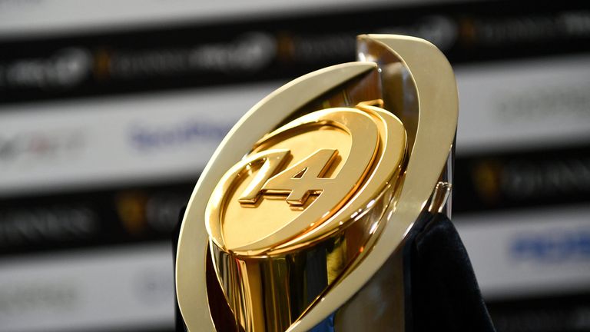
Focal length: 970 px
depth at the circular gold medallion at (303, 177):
61.6 centimetres
